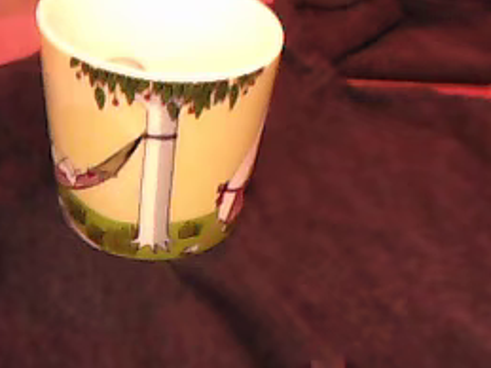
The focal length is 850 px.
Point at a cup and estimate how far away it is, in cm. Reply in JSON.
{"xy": [158, 55], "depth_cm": 33.2}
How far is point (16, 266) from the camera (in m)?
0.29
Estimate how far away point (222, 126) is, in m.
0.28
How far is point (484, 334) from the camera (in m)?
0.31
